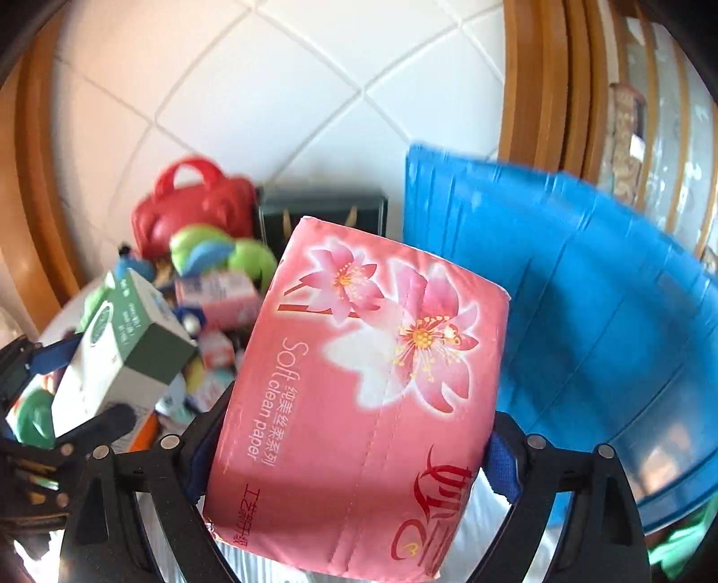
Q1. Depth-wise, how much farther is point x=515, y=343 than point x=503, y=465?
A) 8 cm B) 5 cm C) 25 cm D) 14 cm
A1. D) 14 cm

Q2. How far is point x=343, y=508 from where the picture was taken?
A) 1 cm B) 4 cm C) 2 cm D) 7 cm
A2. D) 7 cm

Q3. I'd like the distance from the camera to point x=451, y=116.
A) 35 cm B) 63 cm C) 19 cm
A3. B) 63 cm

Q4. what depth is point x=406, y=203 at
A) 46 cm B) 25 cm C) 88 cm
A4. A) 46 cm

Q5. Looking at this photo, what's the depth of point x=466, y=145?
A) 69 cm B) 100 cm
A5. A) 69 cm

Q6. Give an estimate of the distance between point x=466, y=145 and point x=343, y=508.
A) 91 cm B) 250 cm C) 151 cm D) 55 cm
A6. A) 91 cm

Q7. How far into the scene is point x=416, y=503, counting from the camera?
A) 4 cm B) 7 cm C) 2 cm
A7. B) 7 cm

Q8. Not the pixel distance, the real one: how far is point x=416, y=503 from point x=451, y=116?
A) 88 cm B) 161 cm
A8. A) 88 cm

